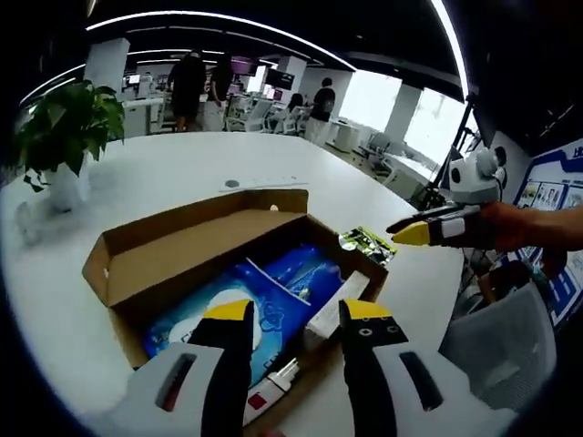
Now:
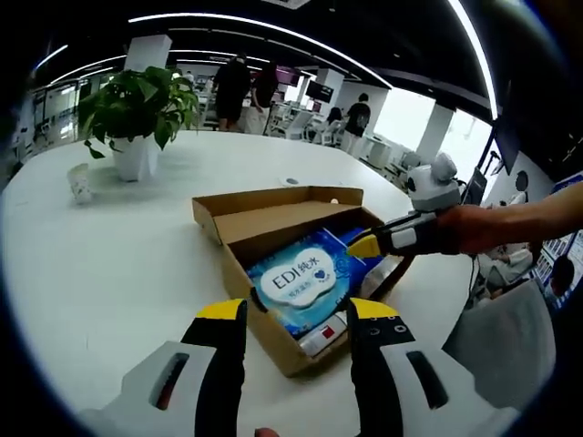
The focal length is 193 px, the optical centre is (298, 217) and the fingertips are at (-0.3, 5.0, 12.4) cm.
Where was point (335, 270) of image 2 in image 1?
[262, 320]
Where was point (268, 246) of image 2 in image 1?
[170, 294]
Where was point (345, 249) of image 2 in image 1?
[279, 287]
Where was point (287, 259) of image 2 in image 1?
[198, 309]
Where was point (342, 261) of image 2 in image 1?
[272, 307]
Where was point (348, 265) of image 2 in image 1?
[281, 311]
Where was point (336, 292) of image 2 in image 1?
[264, 353]
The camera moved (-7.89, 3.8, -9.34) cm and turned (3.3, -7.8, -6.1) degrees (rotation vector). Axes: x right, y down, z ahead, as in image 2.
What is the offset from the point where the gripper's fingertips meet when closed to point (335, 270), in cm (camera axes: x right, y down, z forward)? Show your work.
Same point in image 1: (262, 320)
Lens distortion: too large to triangulate
Depth by eye ≈ 27.1 cm
Right of the camera ≈ 5.4 cm
Down from the camera ≈ 7.7 cm
From the fingertips = (right, down, depth) - fingertips = (5.4, 7.7, 27.1) - (-0.3, 5.0, 12.4) = (5.7, 2.7, 14.7) cm
Between the fingers? no
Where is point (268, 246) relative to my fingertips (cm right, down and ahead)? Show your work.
Same point in image 1: (170, 294)
Lens distortion: too large to triangulate
Depth by eye ≈ 25.7 cm
Right of the camera = (x - centre x) · depth / focal length = (268 - 298) · 25.7 / 193 = -4.0 cm
Down from the camera = (y - centre y) · depth / focal length = (246 - 217) · 25.7 / 193 = 3.9 cm
From the fingertips = (right, down, depth) - fingertips = (-4.0, 3.9, 25.7) - (-0.3, 5.0, 12.4) = (-3.7, -1.1, 13.3) cm
Between the fingers? no
